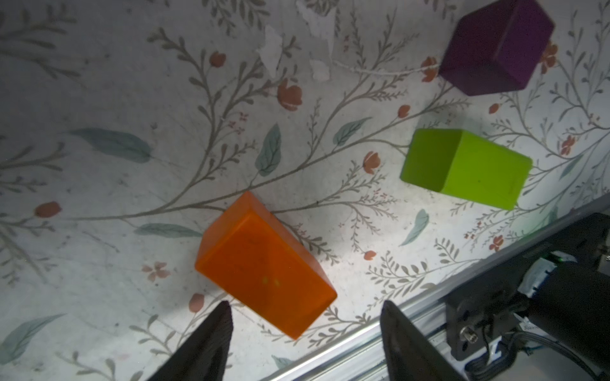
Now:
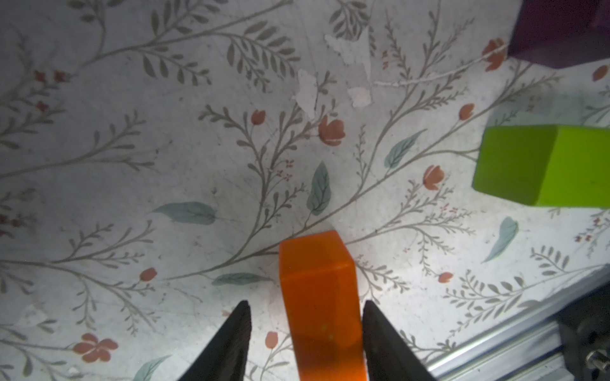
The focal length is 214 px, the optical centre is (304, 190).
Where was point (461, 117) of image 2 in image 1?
[399, 115]
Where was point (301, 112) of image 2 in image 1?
[263, 68]
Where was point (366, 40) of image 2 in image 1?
[333, 19]
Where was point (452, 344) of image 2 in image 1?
[367, 317]
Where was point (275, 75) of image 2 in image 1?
[242, 22]
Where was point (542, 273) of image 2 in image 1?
[440, 261]
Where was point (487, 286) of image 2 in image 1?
[400, 267]
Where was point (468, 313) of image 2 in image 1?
[383, 290]
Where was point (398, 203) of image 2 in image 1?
[340, 179]
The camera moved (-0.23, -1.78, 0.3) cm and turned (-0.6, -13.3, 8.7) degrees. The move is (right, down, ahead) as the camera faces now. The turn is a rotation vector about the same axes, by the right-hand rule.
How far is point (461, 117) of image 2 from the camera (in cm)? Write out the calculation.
Same point in image 1: (399, 115)
Lens distortion: small
Corrected for the turn = (399, 115) rotated by (0.6, 13.3, -8.7) degrees = (452, 82)
Shift in y = 82 − 117 = -35 px
Pixels from centre = 82 − 190 = -108 px
Depth = (focal length × move down − pixels from centre × move ahead) ÷ shift = (214 × (-1.78) − (-108) × 0.3) ÷ (-35) = (-380.92 − (-32.4)) ÷ (-35) = -348.52 ÷ (-35) = 10.0 cm
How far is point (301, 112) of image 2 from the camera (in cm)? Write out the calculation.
Same point in image 1: (263, 68)
Lens distortion: small, but non-square pixels can throw off triangulation
Estimated depth ≈ 9.3 cm
